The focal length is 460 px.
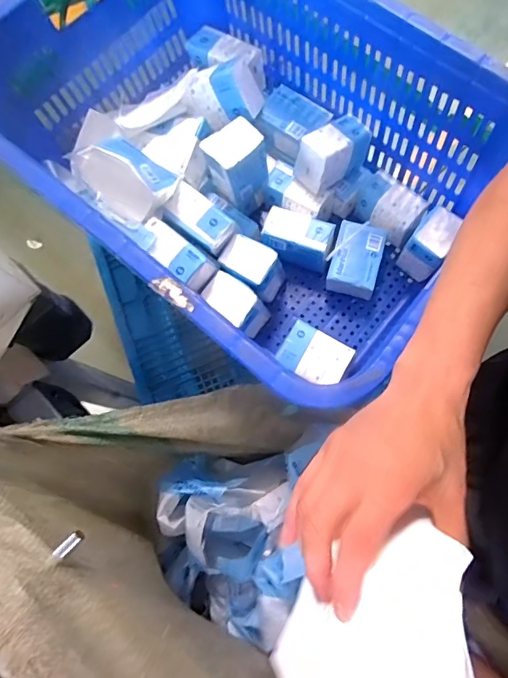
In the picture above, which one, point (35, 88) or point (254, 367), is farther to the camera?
point (35, 88)

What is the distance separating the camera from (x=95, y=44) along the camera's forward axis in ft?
2.592

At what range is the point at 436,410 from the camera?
0.882ft

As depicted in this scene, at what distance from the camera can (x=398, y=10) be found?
589 millimetres

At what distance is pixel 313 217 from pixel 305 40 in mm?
277

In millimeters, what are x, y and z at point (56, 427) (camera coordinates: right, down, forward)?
(-191, 88, 493)

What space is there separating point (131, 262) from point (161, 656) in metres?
0.391

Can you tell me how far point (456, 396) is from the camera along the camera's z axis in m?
0.274

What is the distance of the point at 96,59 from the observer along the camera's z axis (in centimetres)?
80.5

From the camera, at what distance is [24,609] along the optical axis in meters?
0.383

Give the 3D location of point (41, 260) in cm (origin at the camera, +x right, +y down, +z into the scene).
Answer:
(-64.9, -24.6, 156.5)

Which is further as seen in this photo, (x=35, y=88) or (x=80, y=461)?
(x=35, y=88)

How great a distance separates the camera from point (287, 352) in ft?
2.531

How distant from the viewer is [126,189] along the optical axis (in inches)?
29.63

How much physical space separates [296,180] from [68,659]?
73.8 cm

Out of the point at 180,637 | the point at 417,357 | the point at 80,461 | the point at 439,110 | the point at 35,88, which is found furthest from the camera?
the point at 35,88

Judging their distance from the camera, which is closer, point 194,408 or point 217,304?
point 194,408

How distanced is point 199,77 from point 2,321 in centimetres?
52.0

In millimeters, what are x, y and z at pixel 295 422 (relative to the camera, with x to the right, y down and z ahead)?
(64, 119, 654)

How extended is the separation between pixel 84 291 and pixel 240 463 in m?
1.109

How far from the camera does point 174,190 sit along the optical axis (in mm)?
778

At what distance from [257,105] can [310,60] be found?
0.384 feet

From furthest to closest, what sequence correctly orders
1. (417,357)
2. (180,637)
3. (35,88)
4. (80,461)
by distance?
1. (35,88)
2. (80,461)
3. (180,637)
4. (417,357)
